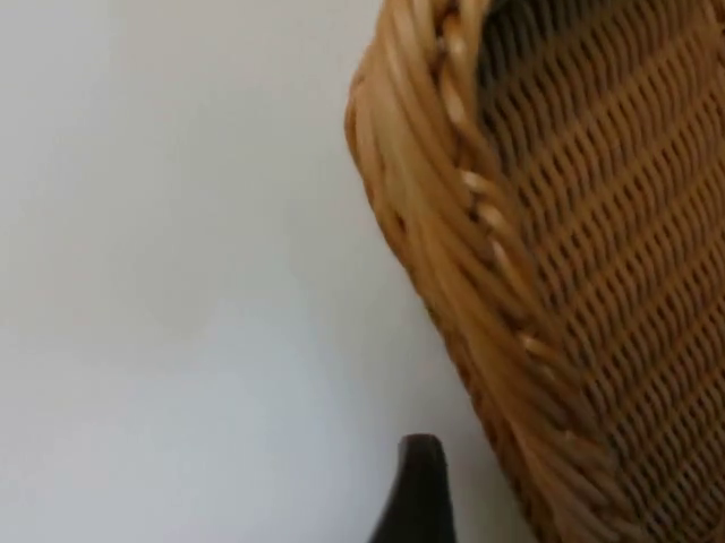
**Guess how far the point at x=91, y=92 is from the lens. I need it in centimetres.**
14.5 cm

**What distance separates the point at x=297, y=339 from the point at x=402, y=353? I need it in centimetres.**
3.5 cm

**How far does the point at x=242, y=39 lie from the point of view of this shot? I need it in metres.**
0.162 m

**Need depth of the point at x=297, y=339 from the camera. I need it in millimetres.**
181 mm

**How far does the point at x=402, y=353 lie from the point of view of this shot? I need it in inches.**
7.9 in

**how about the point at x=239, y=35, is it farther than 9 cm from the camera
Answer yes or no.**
yes

